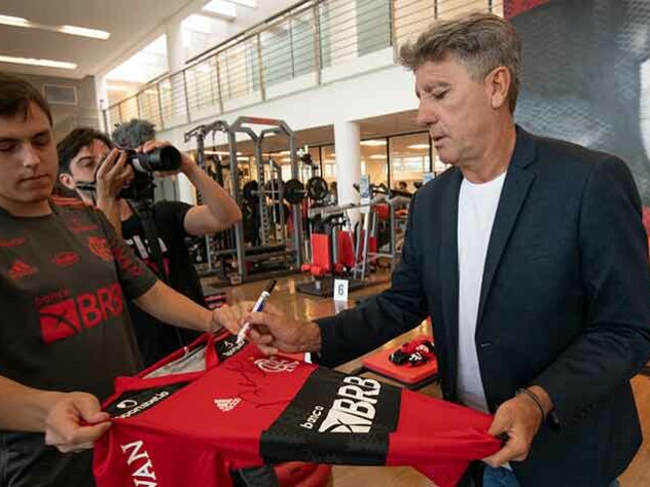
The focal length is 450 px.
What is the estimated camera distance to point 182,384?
1.10 metres

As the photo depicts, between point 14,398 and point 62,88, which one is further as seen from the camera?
point 62,88

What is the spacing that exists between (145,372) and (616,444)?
3.80 ft

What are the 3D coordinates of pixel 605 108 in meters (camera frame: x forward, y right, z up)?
(4.06, 2.59, 1.25)

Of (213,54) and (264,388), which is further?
(213,54)

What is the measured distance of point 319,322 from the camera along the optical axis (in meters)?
1.27

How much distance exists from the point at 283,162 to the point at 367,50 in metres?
7.50

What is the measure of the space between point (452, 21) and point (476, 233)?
514 millimetres

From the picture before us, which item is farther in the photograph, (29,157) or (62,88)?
(62,88)

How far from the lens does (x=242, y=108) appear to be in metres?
9.26

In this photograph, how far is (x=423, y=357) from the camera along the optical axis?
2940 mm

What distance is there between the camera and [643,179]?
155 inches

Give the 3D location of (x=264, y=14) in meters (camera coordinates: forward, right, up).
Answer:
(10.21, -1.35, 5.16)

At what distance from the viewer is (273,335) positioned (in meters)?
1.25

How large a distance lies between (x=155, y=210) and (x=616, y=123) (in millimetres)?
4047

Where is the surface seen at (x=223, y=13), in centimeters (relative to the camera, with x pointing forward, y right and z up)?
(1076, -239, 545)

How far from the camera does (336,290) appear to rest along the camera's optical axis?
489cm

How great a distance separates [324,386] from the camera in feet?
3.58

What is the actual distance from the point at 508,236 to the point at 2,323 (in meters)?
1.16

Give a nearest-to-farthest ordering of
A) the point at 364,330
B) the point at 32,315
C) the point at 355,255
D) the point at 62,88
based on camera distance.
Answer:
the point at 32,315, the point at 364,330, the point at 355,255, the point at 62,88

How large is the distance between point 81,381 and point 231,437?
50 cm

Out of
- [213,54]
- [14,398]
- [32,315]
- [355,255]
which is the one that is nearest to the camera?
[14,398]

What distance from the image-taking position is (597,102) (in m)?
4.10
